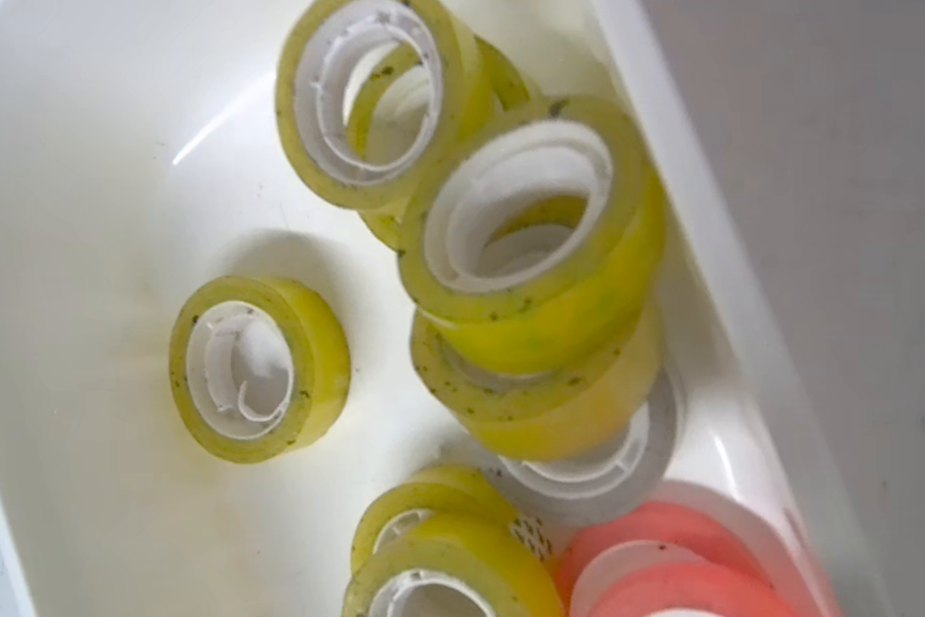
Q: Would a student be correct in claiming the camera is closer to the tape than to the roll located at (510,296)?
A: no
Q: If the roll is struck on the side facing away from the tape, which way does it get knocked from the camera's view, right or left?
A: left
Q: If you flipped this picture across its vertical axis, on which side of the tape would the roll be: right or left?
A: left
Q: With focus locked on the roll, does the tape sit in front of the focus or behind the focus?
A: behind the focus
